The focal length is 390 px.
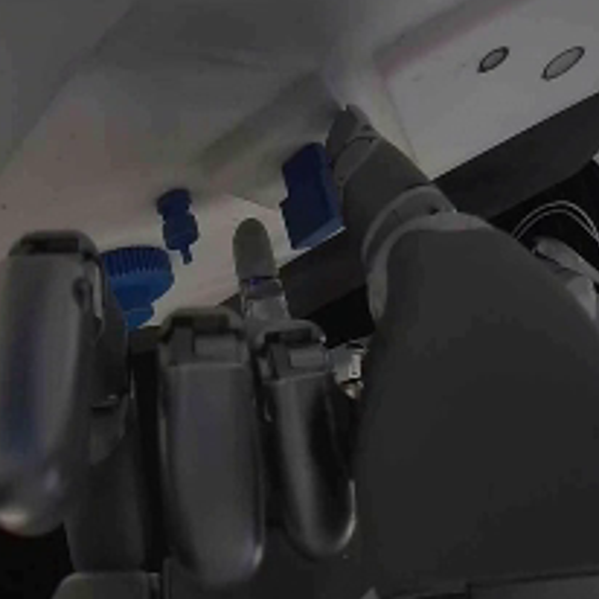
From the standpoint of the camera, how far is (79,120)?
0.089 m

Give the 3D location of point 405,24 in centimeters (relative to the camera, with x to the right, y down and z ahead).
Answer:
(2.9, -6.4, 10.0)

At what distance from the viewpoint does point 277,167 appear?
0.141 m

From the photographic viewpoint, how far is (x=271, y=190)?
15.6cm

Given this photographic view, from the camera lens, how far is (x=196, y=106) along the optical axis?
105mm

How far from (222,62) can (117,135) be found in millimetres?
34

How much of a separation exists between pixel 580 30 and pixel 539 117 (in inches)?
3.66

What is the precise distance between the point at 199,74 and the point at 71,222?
0.227 feet

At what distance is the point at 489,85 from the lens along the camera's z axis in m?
0.139

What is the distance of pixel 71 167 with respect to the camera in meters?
0.103

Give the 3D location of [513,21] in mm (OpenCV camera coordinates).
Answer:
(67, -72, 101)

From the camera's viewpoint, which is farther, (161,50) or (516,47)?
(516,47)

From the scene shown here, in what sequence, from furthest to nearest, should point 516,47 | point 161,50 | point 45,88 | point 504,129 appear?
point 504,129 → point 516,47 → point 161,50 → point 45,88

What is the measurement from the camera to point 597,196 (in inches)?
42.61

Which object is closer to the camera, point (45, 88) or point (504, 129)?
point (45, 88)

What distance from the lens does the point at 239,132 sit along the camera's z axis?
122mm

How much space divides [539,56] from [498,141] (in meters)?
0.094

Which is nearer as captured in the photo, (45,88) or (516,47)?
(45,88)

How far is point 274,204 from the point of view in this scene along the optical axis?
0.169m

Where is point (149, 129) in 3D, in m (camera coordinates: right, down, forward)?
(-0.043, -0.038, 0.105)

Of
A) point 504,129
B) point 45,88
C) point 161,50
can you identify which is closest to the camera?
point 45,88

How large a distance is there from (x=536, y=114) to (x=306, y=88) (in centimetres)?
16.0

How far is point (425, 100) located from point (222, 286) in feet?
0.619
